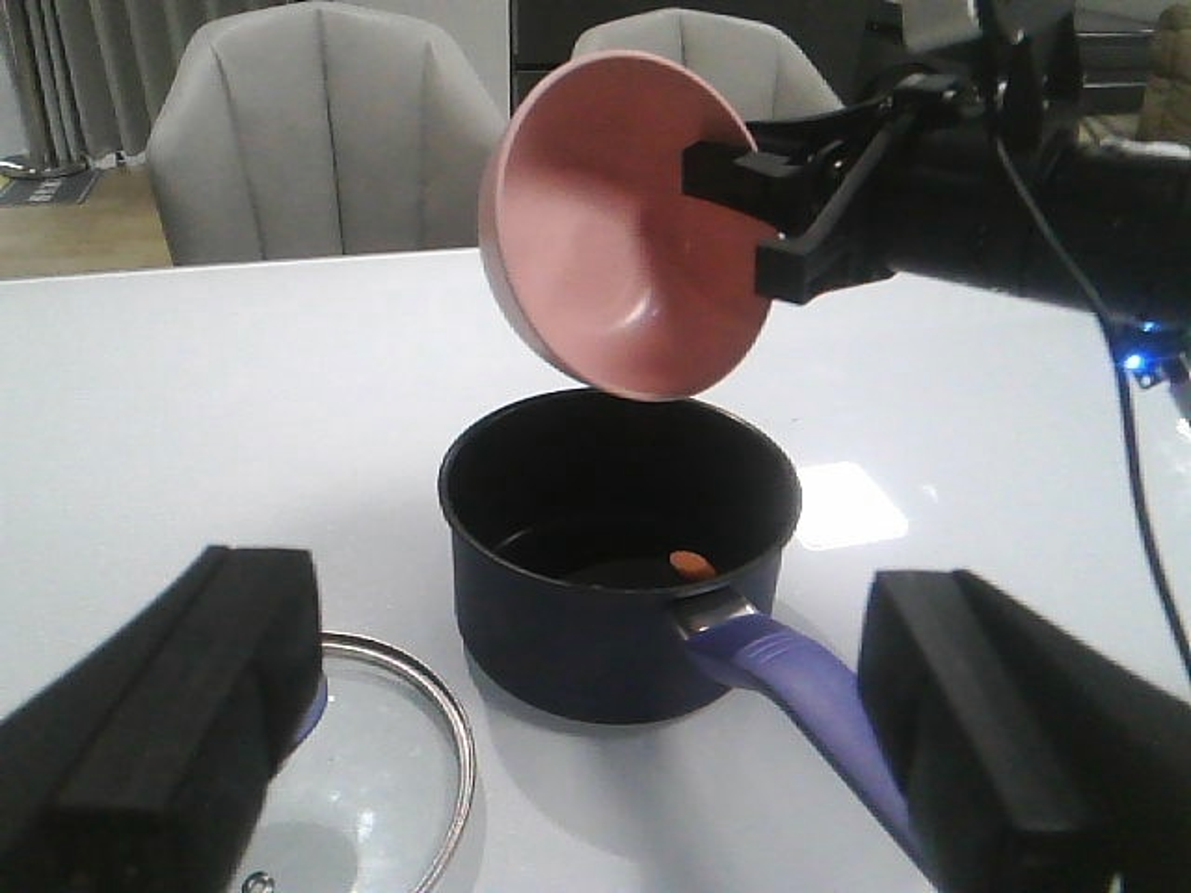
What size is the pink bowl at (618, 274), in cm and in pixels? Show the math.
Actual span ≈ 12.8 cm
Edge pixels: (628, 53), (628, 395)
Apparent span = 395 - 53 = 342 px
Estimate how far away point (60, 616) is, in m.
0.464
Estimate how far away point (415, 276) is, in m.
0.855
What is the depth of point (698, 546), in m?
0.515
